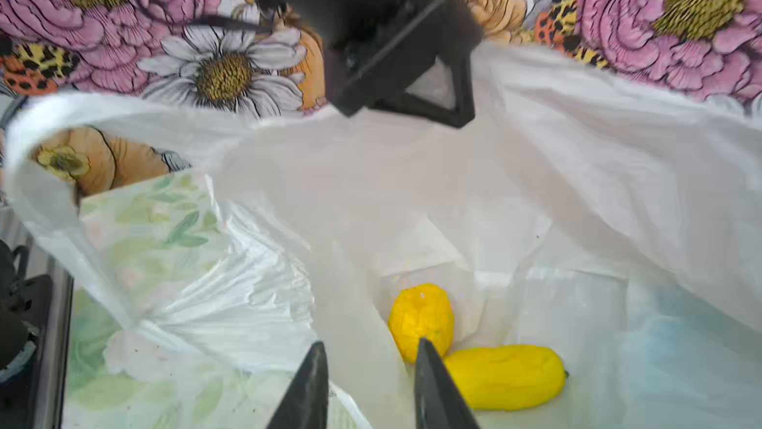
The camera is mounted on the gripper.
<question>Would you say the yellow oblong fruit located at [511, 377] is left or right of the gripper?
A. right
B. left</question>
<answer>A</answer>
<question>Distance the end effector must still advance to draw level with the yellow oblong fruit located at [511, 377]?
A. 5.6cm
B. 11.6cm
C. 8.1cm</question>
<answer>B</answer>
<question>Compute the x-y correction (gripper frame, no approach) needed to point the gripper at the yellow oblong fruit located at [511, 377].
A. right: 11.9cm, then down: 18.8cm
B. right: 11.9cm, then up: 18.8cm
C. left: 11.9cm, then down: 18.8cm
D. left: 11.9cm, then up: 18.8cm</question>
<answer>A</answer>
